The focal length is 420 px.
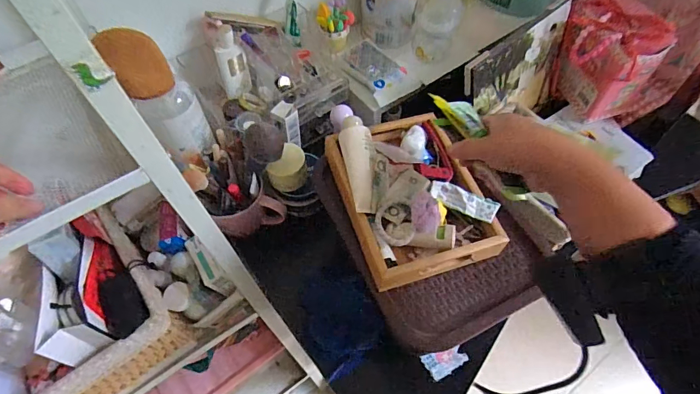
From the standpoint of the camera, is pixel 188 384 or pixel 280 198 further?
pixel 188 384

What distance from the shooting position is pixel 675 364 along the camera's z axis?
0.285 meters

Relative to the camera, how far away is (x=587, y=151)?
0.335 m

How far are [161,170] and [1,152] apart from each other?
28.7cm

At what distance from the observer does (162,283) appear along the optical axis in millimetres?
600

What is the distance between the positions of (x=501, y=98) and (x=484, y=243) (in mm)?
329

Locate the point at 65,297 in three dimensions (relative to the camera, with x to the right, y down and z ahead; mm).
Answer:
(-349, 123, 515)

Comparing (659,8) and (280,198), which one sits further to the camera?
(659,8)

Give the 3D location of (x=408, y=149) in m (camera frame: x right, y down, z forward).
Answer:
(0.074, -0.061, 0.535)

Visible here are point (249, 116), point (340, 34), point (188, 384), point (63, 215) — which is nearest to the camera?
point (63, 215)

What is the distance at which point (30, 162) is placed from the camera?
55.0 cm

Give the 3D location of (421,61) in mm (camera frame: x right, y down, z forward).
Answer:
(127, -242, 746)

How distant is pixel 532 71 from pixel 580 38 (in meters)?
0.085

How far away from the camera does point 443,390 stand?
551 mm

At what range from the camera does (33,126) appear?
54.0 cm

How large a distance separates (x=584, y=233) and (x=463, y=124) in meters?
0.162

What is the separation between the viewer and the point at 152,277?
58.1 cm

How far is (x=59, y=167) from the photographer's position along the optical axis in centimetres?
58.3

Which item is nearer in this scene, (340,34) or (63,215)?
(63,215)

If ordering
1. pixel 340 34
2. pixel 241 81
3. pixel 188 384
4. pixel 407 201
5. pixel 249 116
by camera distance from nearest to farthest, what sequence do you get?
pixel 407 201 < pixel 249 116 < pixel 241 81 < pixel 340 34 < pixel 188 384

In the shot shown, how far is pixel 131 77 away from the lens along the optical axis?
0.498m

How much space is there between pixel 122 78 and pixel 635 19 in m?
0.748

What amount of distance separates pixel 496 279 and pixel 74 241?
513mm
